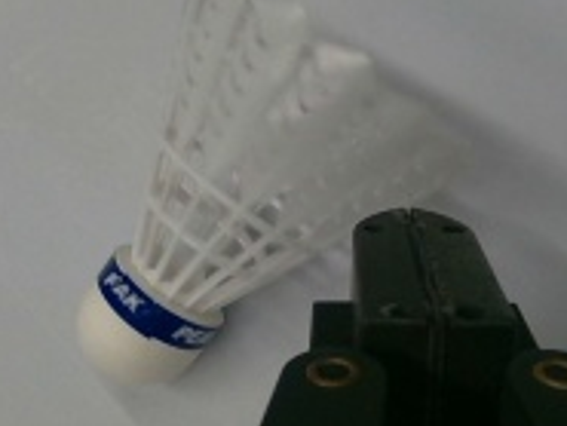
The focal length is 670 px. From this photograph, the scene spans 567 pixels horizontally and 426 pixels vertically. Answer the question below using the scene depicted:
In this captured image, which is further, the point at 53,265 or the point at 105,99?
the point at 105,99

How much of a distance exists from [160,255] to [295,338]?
0.099 ft

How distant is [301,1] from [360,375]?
13.3cm

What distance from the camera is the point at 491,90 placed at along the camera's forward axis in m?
0.150

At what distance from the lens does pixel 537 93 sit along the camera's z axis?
14.5 centimetres

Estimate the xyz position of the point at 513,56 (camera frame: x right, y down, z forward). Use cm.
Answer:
(5.4, -3.7, 15.2)

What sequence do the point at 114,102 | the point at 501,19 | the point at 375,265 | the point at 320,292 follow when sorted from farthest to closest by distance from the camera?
1. the point at 114,102
2. the point at 501,19
3. the point at 320,292
4. the point at 375,265

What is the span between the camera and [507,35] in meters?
0.155

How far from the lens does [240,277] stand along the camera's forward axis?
0.122 meters

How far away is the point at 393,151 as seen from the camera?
4.75 inches

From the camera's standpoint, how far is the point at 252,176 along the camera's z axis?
0.117 metres

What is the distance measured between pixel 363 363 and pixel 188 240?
0.175 feet

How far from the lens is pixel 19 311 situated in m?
0.162

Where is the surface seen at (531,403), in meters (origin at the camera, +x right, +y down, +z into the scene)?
(0.024, 0.018, 0.063)

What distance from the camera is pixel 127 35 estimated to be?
0.193 meters

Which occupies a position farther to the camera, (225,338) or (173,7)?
(173,7)

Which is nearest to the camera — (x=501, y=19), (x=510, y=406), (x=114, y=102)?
(x=510, y=406)

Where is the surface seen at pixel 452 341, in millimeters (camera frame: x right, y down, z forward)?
(19, 14, 73)

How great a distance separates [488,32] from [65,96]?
114 mm

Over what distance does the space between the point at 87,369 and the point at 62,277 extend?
24 mm

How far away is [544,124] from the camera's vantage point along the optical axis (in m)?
0.141

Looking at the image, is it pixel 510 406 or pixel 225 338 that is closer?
pixel 510 406

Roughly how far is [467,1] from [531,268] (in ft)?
0.243
